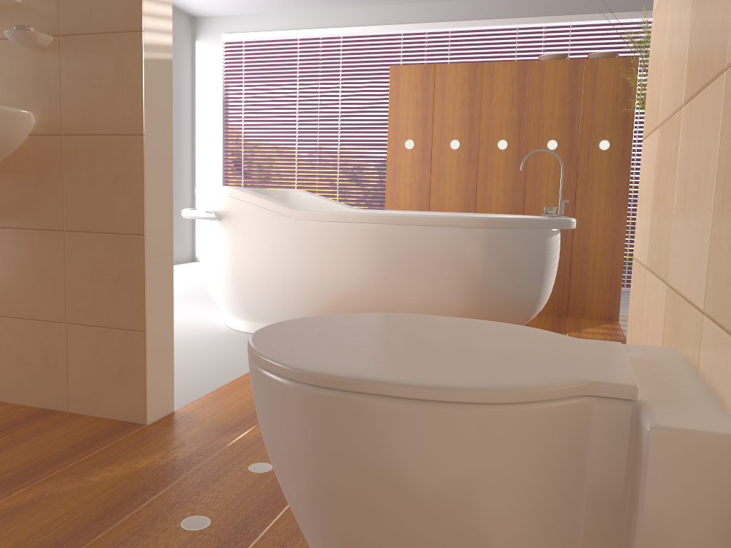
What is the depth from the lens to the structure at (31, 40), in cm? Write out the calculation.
Edges: (5, 35), (52, 38)
True span across the line of sight ≈ 12.8 cm
Span in pixels = √((52 − 5)² + (38 − 35)²) = 47 px
Focal length ≈ 630 px
Distance from the camera = focal length × true span ÷ span in pixels = 630 × 12.8 ÷ 47 = 171.6 cm
